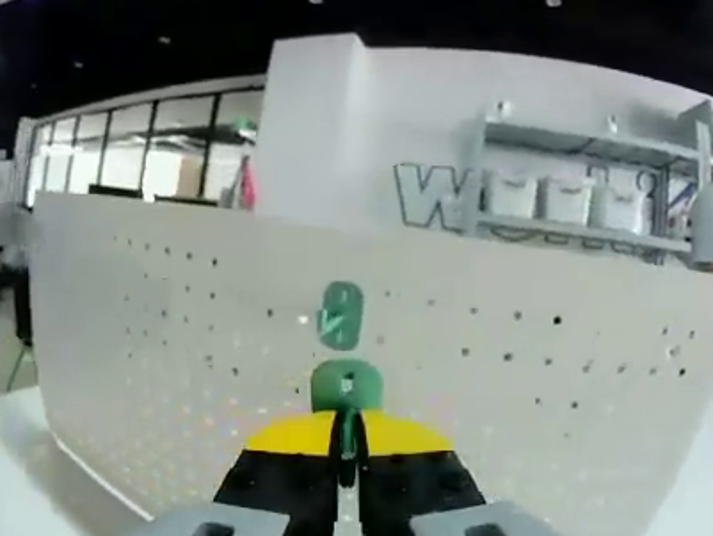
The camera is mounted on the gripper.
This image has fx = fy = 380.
The camera sees the green hook at (345, 385) at a depth of 0.127 m.
In this image, the depth of the spot at pixel (498, 392) is roughly 0.209 m.
Seen from the camera, of the spot at pixel (438, 362) and the spot at pixel (210, 114) the further one is the spot at pixel (210, 114).
The distance from the camera to the spot at pixel (642, 305) is 0.179 m.
From the lens, the spot at pixel (397, 394) is about 0.228 m away.
The segment joining the spot at pixel (397, 394) and the green hook at (345, 385) has a length of 0.112 m.
The spot at pixel (150, 152) sits 3.895 m from the camera.
From the lens, the spot at pixel (104, 141) is about 4.059 m away.
